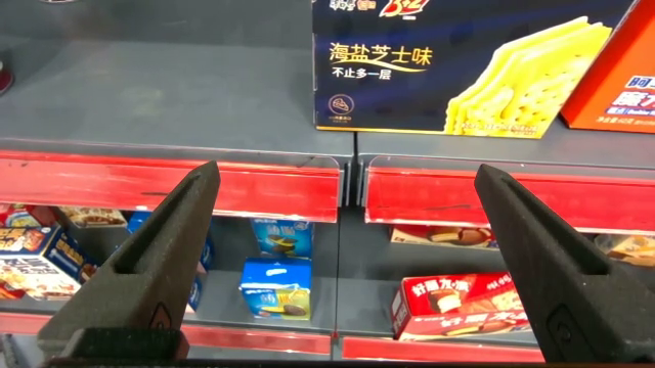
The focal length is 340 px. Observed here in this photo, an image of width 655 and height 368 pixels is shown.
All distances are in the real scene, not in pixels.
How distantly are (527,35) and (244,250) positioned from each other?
22.71 inches

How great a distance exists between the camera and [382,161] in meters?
0.229

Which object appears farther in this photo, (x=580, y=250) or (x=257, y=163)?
(x=257, y=163)

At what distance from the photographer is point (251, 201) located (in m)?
0.242

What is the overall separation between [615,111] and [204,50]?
0.333 metres

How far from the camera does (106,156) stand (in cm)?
23.7

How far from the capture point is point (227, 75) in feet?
0.942

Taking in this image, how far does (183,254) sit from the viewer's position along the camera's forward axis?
0.089 m

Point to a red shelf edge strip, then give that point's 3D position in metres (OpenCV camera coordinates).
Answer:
(255,189), at (-0.051, 0.004, 0.239)

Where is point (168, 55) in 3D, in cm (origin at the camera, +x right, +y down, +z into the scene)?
(-14.6, -11.8, 30.6)

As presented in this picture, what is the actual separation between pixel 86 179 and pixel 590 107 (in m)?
0.355

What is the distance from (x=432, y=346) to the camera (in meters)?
0.541

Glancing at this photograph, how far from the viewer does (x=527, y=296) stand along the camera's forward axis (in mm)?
93

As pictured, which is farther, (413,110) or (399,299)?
(399,299)

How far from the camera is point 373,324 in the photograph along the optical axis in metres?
0.564

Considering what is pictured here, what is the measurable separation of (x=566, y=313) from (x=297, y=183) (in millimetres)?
178

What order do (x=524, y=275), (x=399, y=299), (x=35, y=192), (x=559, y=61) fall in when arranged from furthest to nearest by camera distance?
(x=399, y=299), (x=35, y=192), (x=559, y=61), (x=524, y=275)

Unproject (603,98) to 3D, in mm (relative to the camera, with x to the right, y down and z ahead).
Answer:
(185, -57, 222)
